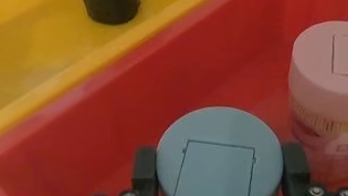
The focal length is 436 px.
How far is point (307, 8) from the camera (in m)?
0.30
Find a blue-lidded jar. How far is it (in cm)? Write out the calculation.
Pixel: (218, 173)
Edge pixels: (157, 171), (282, 171)
Span in pixels = 282 - 157 = 125 px
Actual span ≈ 4.6 cm
Depth = focal length * actual span / span in pixels = 436 * 4.6 / 125 = 16.0 cm
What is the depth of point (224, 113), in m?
0.17
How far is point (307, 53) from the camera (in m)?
0.21
